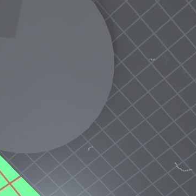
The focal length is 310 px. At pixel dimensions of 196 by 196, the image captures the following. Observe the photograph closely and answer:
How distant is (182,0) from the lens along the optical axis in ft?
0.456

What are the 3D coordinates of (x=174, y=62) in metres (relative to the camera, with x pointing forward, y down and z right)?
(0.145, -0.017, 0.035)

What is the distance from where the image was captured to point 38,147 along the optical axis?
6.01 inches

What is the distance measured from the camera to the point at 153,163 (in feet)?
0.516

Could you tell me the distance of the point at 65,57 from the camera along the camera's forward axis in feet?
0.465

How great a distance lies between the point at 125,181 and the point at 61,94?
57 mm

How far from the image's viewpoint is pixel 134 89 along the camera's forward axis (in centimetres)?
14.9

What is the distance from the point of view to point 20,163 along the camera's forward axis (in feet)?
0.522

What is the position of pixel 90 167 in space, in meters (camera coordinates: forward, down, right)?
(0.159, 0.036, -0.004)

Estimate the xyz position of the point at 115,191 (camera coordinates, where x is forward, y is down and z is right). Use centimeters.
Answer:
(16.2, 4.9, 0.9)

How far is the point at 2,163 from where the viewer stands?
16.3 cm

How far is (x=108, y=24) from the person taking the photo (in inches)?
5.58

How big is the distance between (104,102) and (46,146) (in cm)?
3.7

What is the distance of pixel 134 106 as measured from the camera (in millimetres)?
151

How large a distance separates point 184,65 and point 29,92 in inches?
2.93
